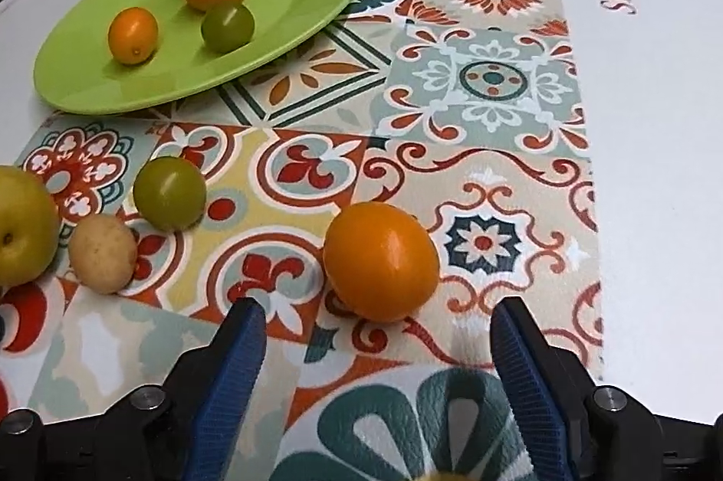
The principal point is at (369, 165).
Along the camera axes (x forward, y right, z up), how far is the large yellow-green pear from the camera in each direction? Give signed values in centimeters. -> 13.6, -13.9, -1.7
